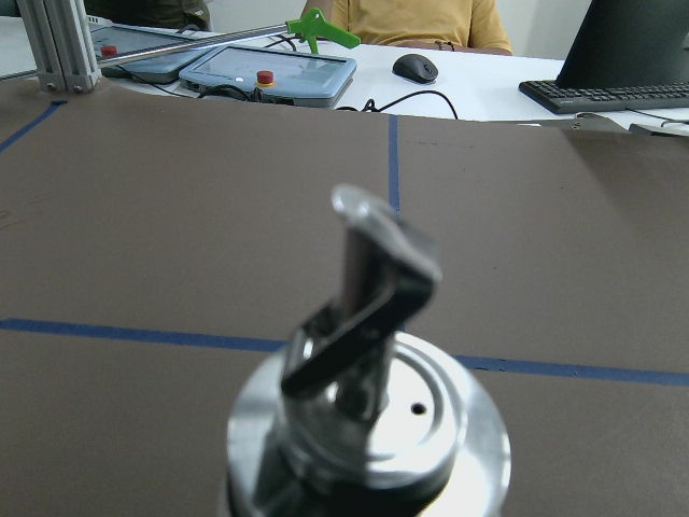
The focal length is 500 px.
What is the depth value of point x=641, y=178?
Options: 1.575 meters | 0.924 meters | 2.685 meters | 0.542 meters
0.542 meters
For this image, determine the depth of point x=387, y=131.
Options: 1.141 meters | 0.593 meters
0.593 meters
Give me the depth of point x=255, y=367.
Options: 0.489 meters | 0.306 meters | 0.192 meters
0.306 meters
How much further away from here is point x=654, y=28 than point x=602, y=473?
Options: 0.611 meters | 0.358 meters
0.358 meters
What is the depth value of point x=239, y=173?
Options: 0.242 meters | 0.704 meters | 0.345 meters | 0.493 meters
0.493 meters
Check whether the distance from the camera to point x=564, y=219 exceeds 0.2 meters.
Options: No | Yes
Yes
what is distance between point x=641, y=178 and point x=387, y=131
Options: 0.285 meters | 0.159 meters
0.285 meters
